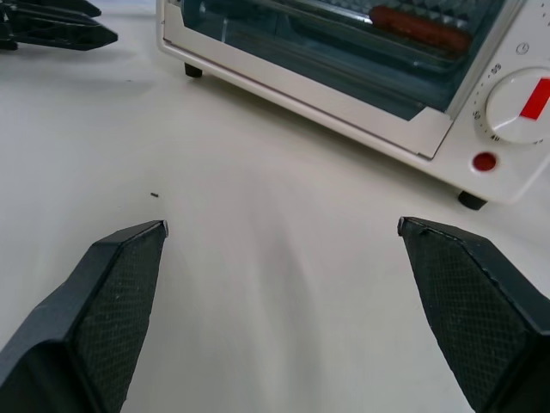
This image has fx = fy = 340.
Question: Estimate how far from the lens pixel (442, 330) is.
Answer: 8.1 centimeters

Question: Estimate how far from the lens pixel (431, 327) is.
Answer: 8.7 centimeters

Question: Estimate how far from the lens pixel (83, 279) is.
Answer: 6.5 centimeters

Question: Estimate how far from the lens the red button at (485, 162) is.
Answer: 20.5 centimeters

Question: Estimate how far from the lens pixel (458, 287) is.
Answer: 7.4 centimeters

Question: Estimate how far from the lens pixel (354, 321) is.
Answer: 15.3 centimeters

